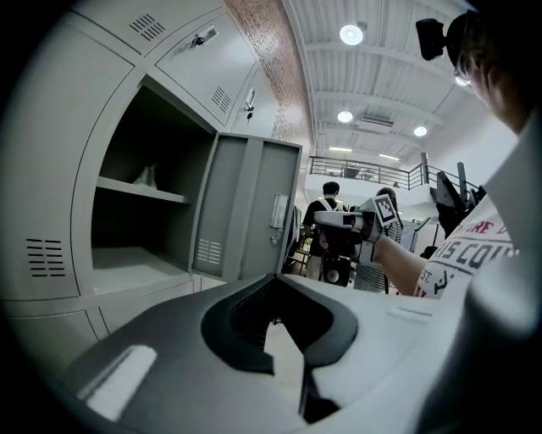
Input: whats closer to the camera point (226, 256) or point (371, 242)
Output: point (371, 242)
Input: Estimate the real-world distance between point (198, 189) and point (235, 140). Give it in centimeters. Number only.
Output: 18.2
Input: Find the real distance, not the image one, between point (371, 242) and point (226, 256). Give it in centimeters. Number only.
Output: 34.7
